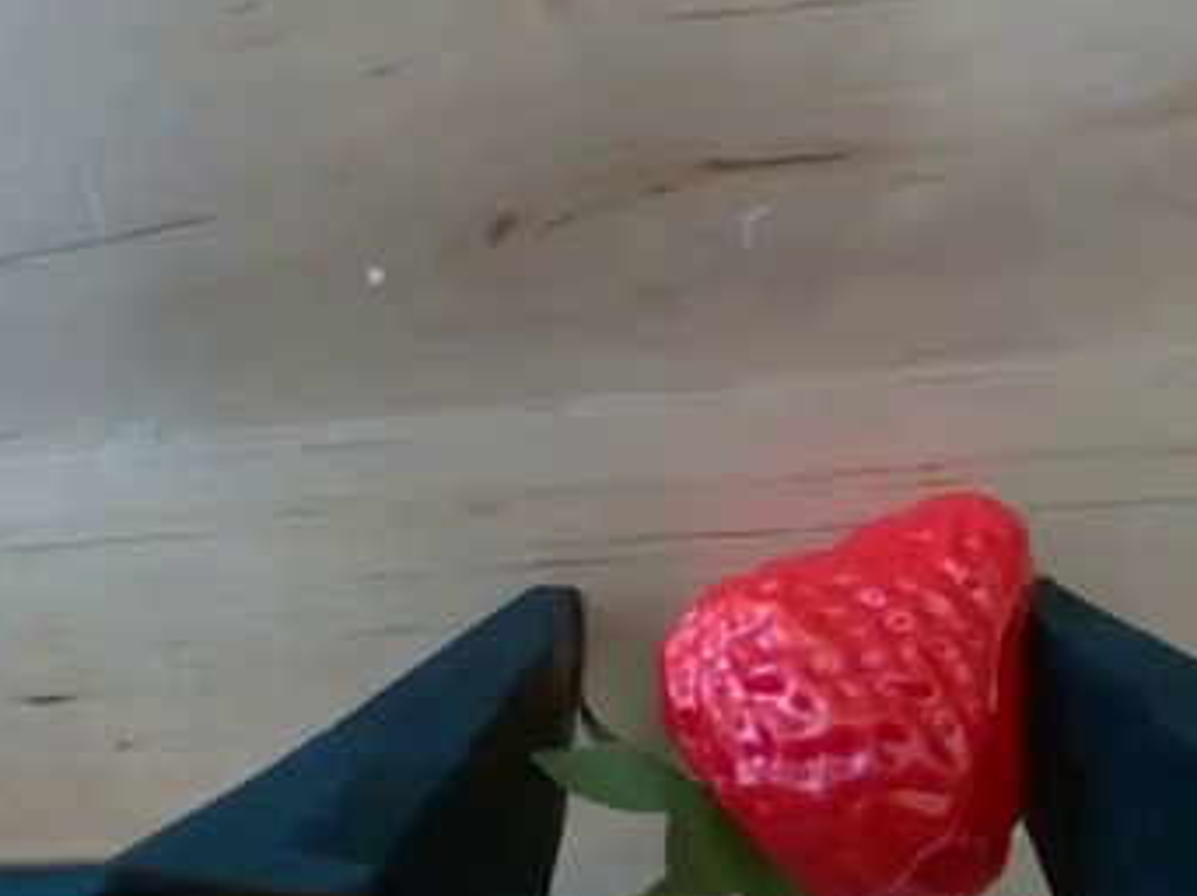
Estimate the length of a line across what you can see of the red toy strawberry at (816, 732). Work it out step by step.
Physical size ~ 2.9 cm
Endpoints: (662, 673), (1015, 808)
Size in the image = sqrt((1015 - 662)**2 + (808 - 673)**2) = 378 px
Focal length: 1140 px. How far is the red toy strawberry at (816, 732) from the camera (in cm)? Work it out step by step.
Depth = focal length * physical size / size in the image = 1140 * 2.9 / 378 = 8.7 cm
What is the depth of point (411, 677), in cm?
8.3
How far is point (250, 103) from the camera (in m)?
0.09
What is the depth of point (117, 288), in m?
0.09
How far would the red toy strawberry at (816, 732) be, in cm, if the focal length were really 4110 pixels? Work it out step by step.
Depth = focal length * physical size / size in the image = 4110 * 2.9 / 378 = 31.5 cm
